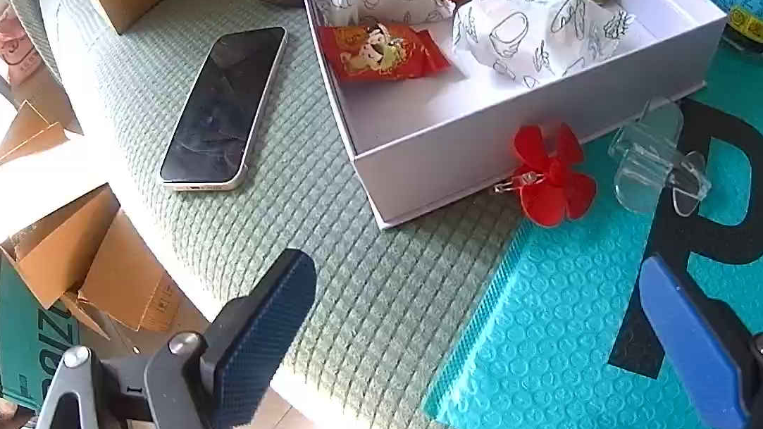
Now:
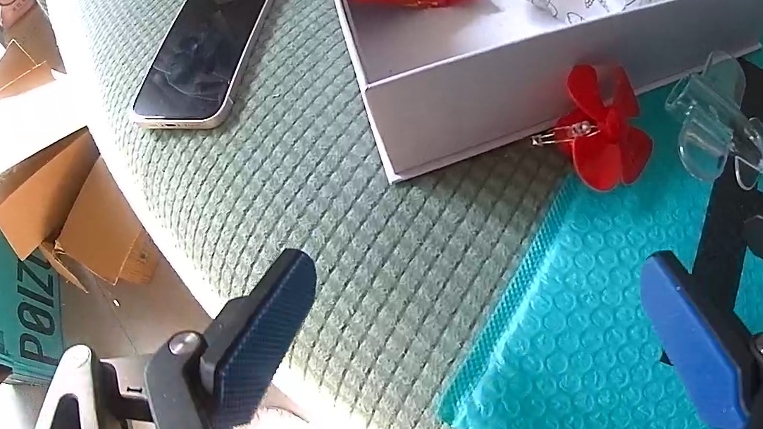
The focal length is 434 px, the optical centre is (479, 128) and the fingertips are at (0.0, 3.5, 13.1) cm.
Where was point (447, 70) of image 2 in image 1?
[420, 138]
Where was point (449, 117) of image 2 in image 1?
[426, 174]
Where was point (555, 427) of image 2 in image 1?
[519, 419]
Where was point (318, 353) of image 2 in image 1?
[328, 369]
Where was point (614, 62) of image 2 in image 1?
[558, 120]
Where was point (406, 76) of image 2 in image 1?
[386, 147]
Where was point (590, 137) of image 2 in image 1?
[538, 184]
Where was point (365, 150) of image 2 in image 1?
[359, 204]
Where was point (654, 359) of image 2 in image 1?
[602, 362]
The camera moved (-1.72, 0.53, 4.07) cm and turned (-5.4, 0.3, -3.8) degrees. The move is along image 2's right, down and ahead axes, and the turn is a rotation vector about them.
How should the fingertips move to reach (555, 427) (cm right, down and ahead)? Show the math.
In image 1: (519, 419)
Lens distortion: large, but it has little effect on this depth
Without the rotation = (519, 419) rotated by (5.4, -0.3, 3.8) degrees = (498, 365)
Disparity in y = 365 - 427 = -62 px
Pixels from centre = 365 - 128 = 237 px
Depth = (focal length · move down - pixels from centre · move ahead) / disparity = (434 · 0.53 - 237 · 4.07) / (-62) = (230.02 - 964.59) / (-62) = -734.57 / (-62) = 11.8 cm
Right of the camera ≈ 2.5 cm
Down from the camera ≈ 10.0 cm
From the fingertips = (right, down, depth) - fingertips = (2.5, 10.0, 11.8) - (0.0, 3.5, 13.1) = (2.5, 6.5, -1.3) cm
If I closed now, would that point be between the fingertips? no
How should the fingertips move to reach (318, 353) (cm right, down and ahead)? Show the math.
In image 1: (328, 369)
Lens distortion: too large to triangulate
Estimated depth ≈ 14.3 cm
Right of the camera ≈ -6.3 cm
Down from the camera ≈ 8.7 cm
From the fingertips = (right, down, depth) - fingertips = (-6.3, 8.7, 14.3) - (0.0, 3.5, 13.1) = (-6.3, 5.2, 1.2) cm
If I closed now, would that point be between the fingertips? no
